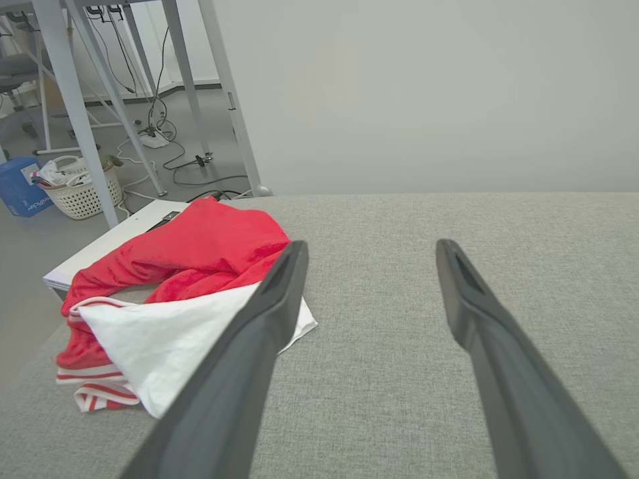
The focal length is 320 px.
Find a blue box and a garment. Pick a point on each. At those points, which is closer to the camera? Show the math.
Blue box: at (26, 198), depth ≈ 121.3 cm
Garment: at (209, 253), depth ≈ 29.0 cm
Depths: 29.0 < 121.3
Closer to the camera: garment
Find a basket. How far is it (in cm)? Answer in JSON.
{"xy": [76, 198], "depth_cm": 113.9}
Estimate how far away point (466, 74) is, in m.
0.554
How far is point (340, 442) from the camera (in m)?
0.203
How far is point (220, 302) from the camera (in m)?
0.239
